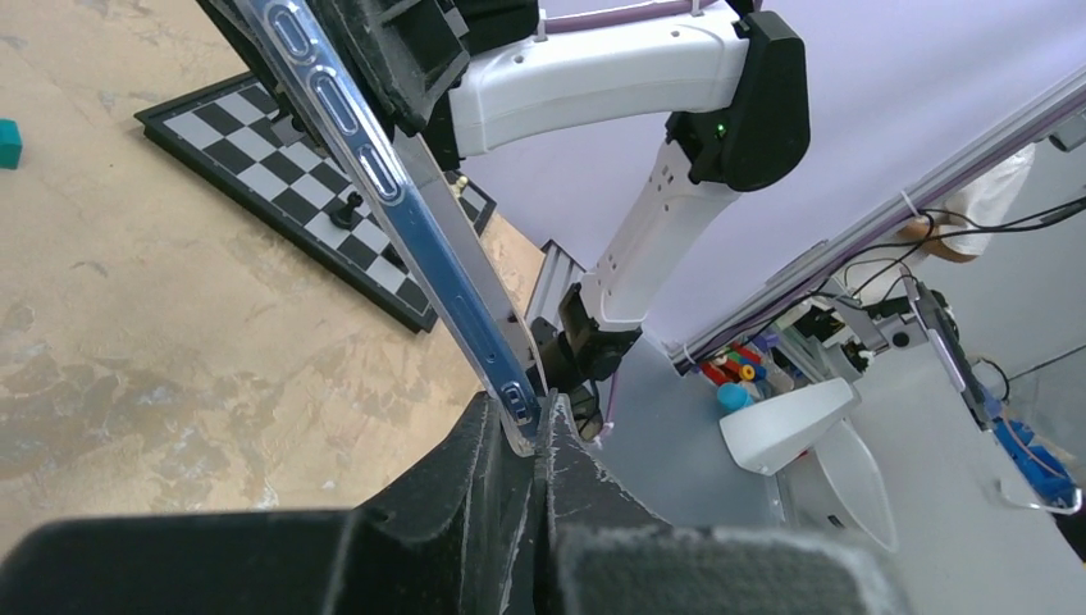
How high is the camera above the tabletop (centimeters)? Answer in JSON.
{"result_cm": 39.8}
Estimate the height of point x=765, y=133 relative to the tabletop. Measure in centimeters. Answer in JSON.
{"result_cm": 36.8}
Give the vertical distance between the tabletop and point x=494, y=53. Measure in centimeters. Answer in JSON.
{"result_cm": 30.0}
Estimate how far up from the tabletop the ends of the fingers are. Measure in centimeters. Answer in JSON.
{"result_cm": 30.3}
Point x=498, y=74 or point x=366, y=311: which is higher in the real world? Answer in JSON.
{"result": "point x=498, y=74"}
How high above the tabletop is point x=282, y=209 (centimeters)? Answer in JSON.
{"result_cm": 1.9}
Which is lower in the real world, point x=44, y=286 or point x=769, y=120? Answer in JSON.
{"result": "point x=44, y=286"}
